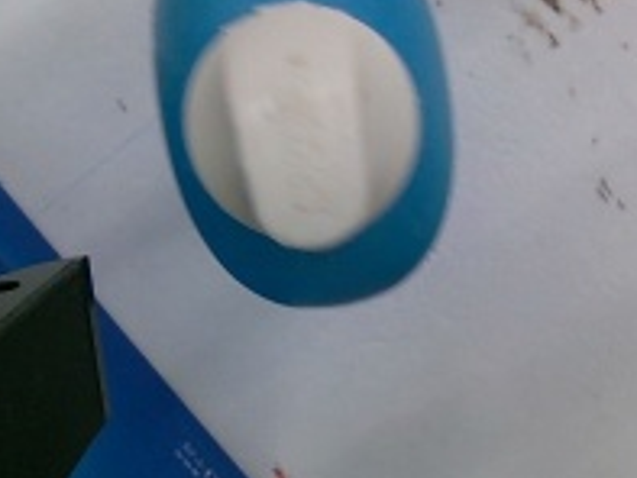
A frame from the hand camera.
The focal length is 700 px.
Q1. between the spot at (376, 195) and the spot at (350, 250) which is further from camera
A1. The spot at (350, 250).

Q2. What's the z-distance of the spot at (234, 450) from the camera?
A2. 308 mm.

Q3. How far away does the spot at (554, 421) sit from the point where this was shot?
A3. 304 mm.

